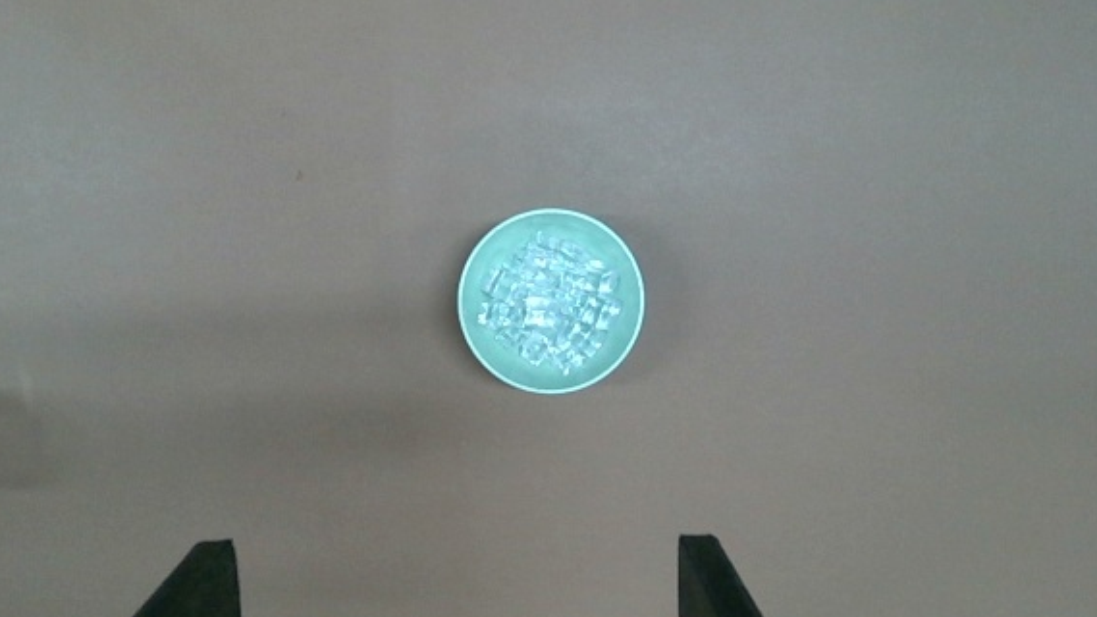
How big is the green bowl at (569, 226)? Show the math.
Real size ≈ 13.6 cm
Edges: (460, 311), (642, 291)
Size in pixels = √((642 − 460)² + (311 − 291)²) = 183 px
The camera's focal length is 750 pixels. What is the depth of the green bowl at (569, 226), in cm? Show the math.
Depth = focal length × real size / size in pixels = 750 × 13.6 / 183 = 55.7 cm
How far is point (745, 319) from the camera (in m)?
0.593
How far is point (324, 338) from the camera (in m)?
0.599
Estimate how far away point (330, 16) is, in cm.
57.7
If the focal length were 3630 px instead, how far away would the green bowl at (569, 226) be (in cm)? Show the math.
Depth = focal length × real size / size in pixels = 3630 × 13.6 / 183 = 269.8 cm
